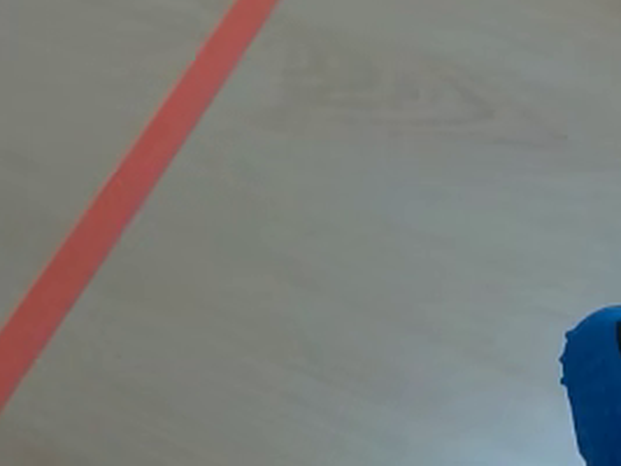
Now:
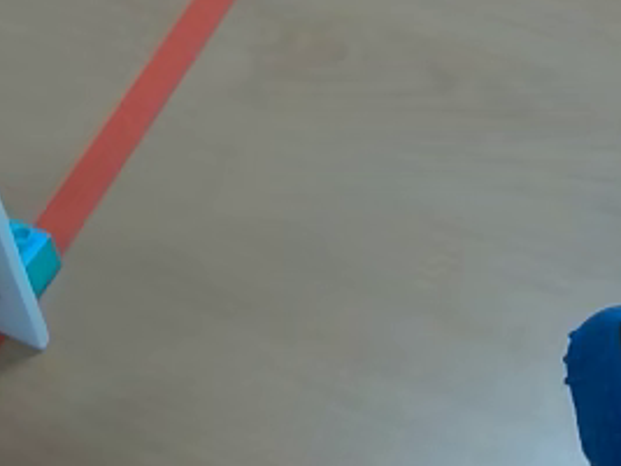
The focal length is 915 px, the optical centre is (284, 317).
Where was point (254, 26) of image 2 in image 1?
[285, 49]
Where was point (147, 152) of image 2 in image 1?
[175, 177]
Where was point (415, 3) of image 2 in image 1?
[448, 28]
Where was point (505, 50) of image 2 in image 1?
[541, 77]
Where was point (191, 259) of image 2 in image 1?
[221, 289]
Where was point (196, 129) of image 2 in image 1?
[225, 153]
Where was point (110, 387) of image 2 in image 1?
[137, 421]
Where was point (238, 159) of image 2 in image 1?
[268, 186]
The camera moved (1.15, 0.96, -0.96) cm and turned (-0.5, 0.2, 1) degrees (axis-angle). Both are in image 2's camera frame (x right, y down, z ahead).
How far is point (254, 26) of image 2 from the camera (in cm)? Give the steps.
Match in image 1: (285, 49)
Lens distortion: small
With the camera's turn undone = (285, 49) rotated by (0.5, -0.2, -1) degrees = (277, 40)
Disparity in x = 277 - 254 = 23 px
Pixels from centre = 277 - 284 = -7 px
Depth = (focal length * move right - pixels from centre * move ahead) / disparity = (915 * 1.15 - (-7) * (-0.96)) / 23 = (1052.25 - 6.72) / 23 = 1045.53 / 23 = 45.5 cm
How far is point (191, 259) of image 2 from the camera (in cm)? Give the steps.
Match in image 1: (221, 289)
Lens distortion: small
With the camera's turn undone = (221, 289) rotated by (0.5, -0.2, -1) degrees = (217, 282)
Disparity in x = 217 - 191 = 26 px
Pixels from centre = 217 - 284 = -67 px
Depth = (focal length * move right - pixels from centre * move ahead) / disparity = (915 * 1.15 - (-67) * (-0.96)) / 26 = (1052.25 - 64.32) / 26 = 987.93 / 26 = 38.0 cm
